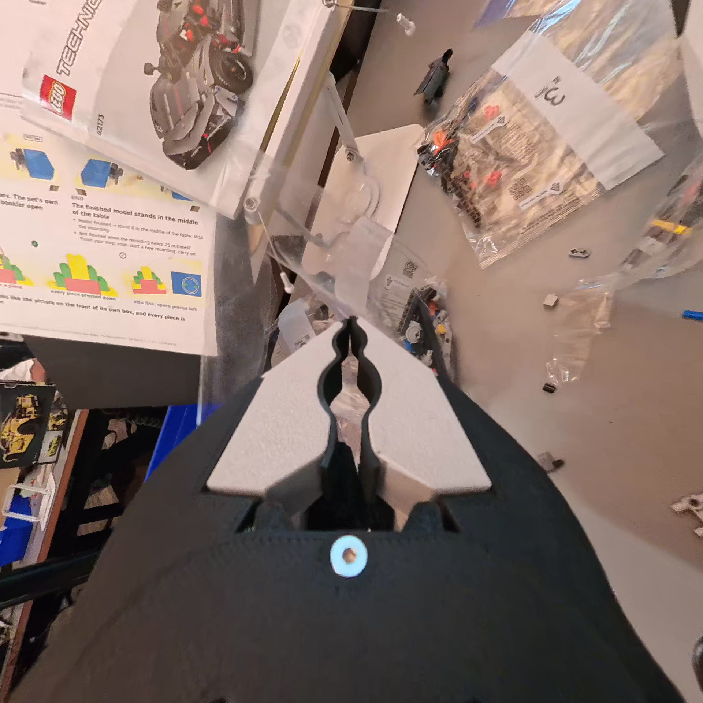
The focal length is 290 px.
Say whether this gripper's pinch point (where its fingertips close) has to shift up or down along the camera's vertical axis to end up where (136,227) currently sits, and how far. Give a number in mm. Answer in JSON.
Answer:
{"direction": "up", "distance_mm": 110}

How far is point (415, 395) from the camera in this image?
0.289 feet

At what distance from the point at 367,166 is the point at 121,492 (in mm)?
2453

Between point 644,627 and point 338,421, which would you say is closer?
point 644,627

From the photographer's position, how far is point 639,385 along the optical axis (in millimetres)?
231

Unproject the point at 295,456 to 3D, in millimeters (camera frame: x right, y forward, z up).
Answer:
(-13, 70, -25)

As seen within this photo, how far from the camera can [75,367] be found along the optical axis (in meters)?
0.358

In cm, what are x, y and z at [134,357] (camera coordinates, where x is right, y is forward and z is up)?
(-25.7, 35.0, -0.8)

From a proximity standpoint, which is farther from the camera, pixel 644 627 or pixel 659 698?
pixel 644 627

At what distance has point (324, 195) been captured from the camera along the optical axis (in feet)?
1.047

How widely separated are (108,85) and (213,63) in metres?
0.092

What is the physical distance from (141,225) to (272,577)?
14.15 inches

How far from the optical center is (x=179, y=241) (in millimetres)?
302

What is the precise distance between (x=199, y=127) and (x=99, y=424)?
1815 millimetres

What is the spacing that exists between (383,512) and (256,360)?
8.69 inches

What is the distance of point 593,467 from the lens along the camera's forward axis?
23.9 cm

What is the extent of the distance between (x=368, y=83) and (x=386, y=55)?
44 millimetres

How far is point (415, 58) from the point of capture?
1.400 ft

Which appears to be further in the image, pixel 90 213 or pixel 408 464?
pixel 90 213

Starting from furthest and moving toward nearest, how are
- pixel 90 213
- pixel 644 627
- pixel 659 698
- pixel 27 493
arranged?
pixel 27 493, pixel 90 213, pixel 644 627, pixel 659 698

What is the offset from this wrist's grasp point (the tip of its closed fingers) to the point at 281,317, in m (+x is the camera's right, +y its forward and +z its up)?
(-0.096, 0.250, 0.031)

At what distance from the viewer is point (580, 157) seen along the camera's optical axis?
268mm

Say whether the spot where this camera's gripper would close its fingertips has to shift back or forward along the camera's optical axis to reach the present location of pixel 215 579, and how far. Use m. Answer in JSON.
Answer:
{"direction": "back", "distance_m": 0.105}

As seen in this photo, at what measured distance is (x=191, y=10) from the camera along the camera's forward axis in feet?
0.855

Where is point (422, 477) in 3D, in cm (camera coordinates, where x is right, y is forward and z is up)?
(1.6, 6.5, -2.8)

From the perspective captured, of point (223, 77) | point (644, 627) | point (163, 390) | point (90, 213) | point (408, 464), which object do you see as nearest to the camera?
point (408, 464)

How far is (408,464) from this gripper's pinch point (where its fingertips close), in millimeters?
94
